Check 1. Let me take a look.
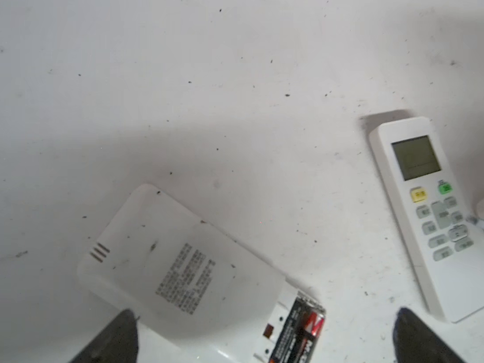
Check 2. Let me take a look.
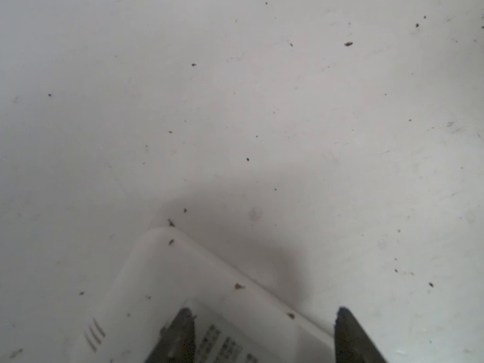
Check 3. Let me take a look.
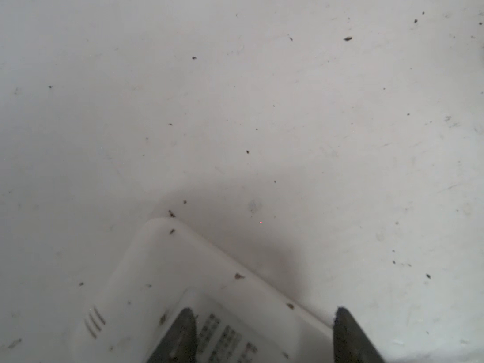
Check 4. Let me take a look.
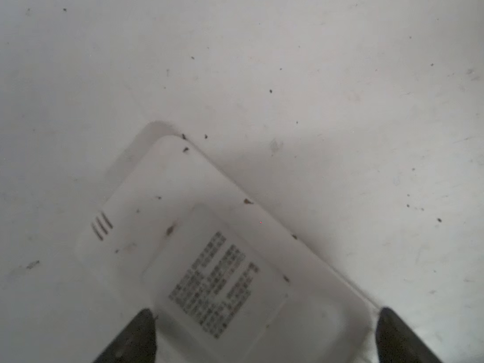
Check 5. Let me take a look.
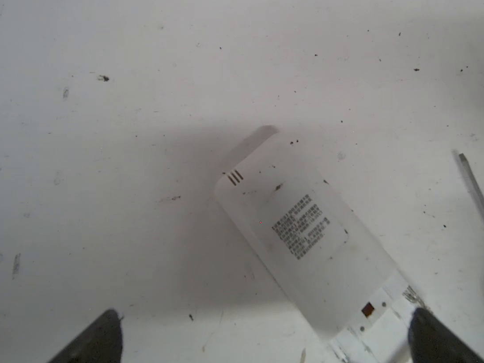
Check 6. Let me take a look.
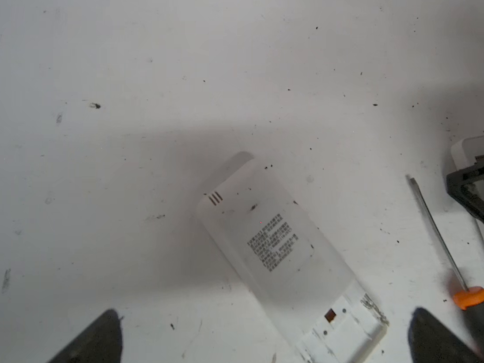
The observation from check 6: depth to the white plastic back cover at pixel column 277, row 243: 7.1 inches
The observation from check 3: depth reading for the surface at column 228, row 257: 4.5 inches
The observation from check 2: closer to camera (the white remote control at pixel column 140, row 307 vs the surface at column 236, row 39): the white remote control at pixel column 140, row 307
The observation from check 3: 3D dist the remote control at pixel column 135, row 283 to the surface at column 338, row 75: 4.3 inches
